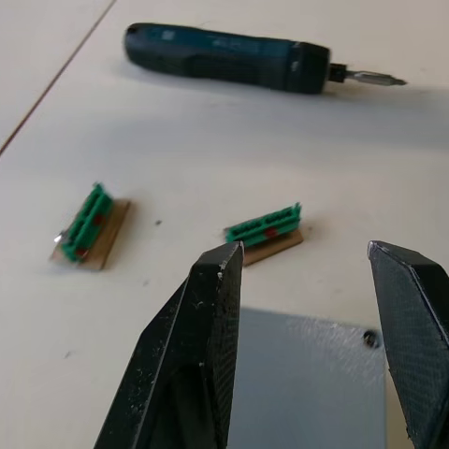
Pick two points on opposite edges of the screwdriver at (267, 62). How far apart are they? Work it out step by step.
Physical size ≈ 24.1 cm
Endpoints: (124, 42), (405, 82)
Apparent size = √((405 − 124)² + (82 − 42)²) = 284 px
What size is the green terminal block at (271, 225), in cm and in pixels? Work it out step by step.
Physical size ≈ 4.6 cm
Endpoints: (227, 241), (299, 215)
Apparent size = √((299 − 227)² + (241 − 215)²) = 77 px
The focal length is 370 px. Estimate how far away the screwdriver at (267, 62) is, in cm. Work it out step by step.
Distance = focal length × physical size ÷ apparent size = 370 × 24.1 ÷ 284 = 31.4 cm
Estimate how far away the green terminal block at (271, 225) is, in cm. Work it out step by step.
Distance = focal length × physical size ÷ apparent size = 370 × 4.6 ÷ 77 = 22.1 cm
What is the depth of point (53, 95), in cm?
30.2
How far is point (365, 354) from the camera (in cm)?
14.1
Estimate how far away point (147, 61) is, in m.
0.307
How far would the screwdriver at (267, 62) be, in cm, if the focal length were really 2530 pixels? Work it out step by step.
Distance = focal length × physical size ÷ apparent size = 2530 × 24.1 ÷ 284 = 214.7 cm
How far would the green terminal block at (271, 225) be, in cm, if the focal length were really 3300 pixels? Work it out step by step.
Distance = focal length × physical size ÷ apparent size = 3300 × 4.6 ÷ 77 = 197.1 cm
